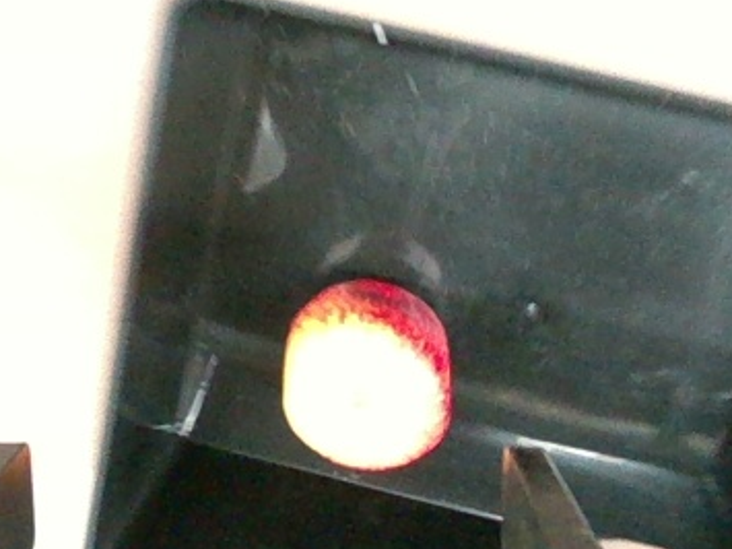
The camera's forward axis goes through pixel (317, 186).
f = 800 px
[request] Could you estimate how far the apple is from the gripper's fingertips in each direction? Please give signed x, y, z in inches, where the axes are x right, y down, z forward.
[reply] (1.1, 0.4, 5.6)
